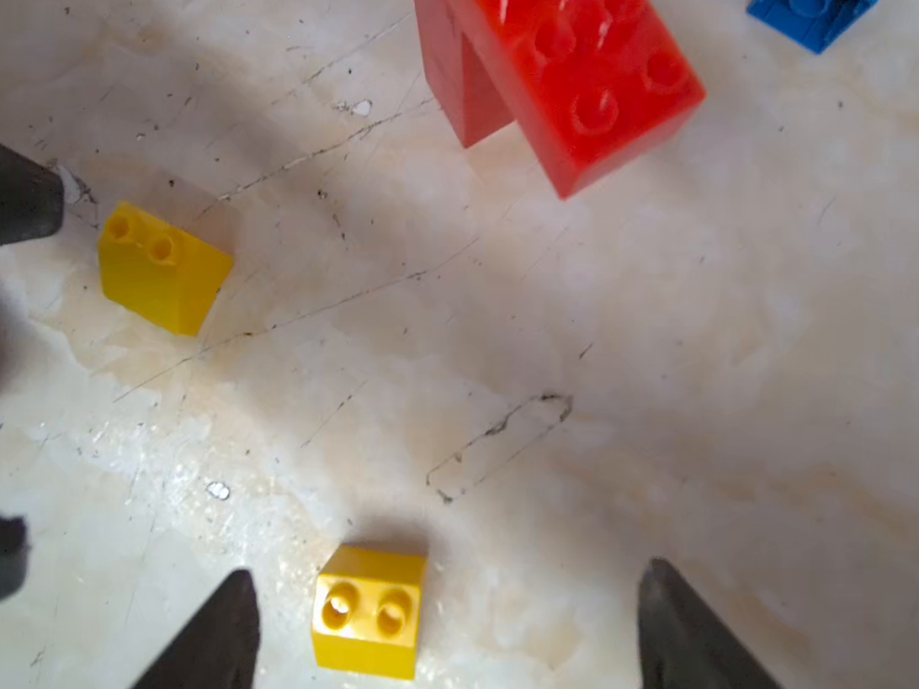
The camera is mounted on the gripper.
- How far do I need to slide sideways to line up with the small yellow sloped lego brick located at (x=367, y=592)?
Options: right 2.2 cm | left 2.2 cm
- left 2.2 cm
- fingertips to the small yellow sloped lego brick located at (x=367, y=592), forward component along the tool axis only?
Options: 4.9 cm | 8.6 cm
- 4.9 cm
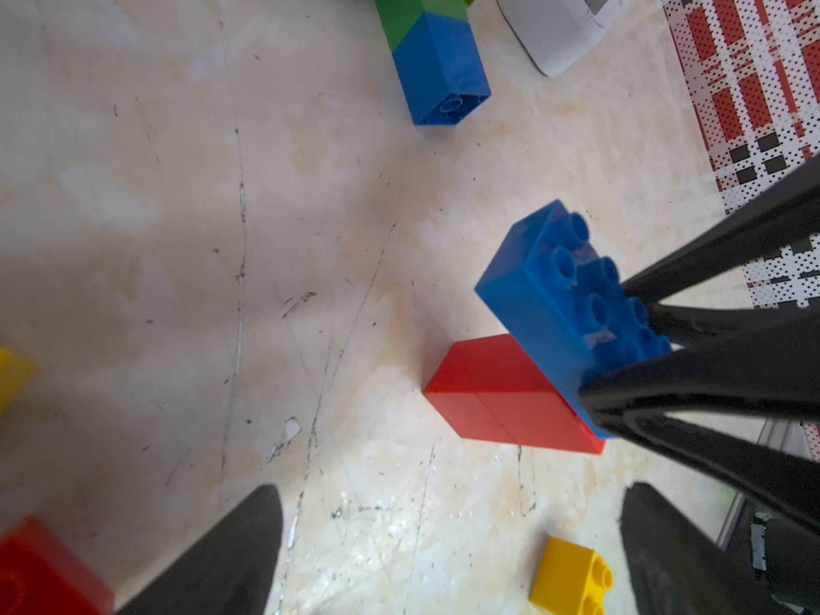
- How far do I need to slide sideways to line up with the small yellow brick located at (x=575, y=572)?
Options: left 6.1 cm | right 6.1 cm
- right 6.1 cm
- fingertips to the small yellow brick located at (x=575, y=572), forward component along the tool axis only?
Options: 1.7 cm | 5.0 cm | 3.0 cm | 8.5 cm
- 5.0 cm
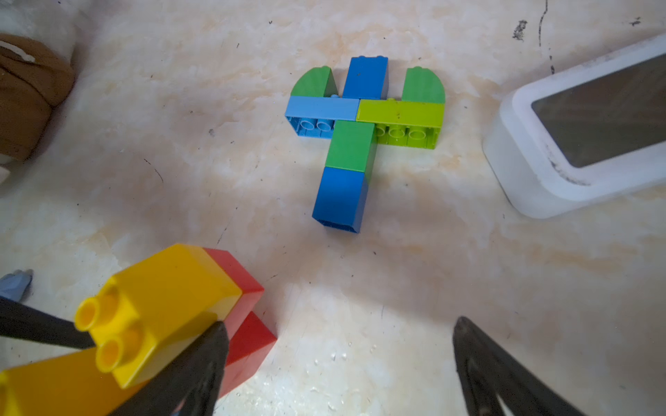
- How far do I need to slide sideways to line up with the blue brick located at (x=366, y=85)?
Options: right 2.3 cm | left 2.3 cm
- right 2.3 cm
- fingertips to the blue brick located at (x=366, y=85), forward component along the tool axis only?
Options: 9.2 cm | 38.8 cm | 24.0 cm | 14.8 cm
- 14.8 cm
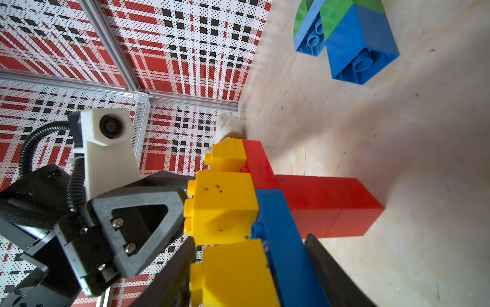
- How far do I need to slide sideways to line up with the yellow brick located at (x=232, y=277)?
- left 0.6 cm
